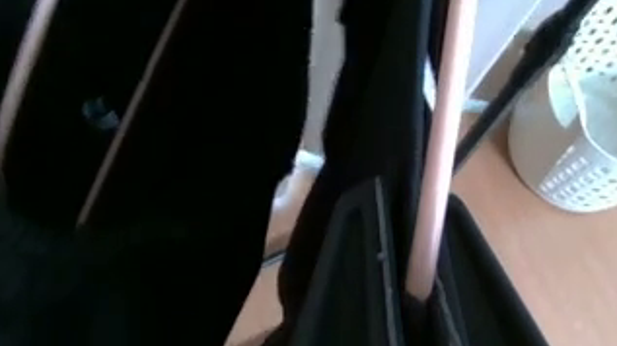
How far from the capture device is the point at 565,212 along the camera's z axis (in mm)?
1397

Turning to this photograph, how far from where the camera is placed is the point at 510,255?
134.8cm

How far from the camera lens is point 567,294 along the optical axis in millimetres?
1318

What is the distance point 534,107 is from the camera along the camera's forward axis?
1.241 metres

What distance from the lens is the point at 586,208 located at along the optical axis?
52.46 inches

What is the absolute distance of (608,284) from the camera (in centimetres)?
133.3

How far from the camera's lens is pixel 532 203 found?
55.16 inches

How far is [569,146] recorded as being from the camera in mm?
1150

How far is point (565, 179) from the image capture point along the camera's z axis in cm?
124.6
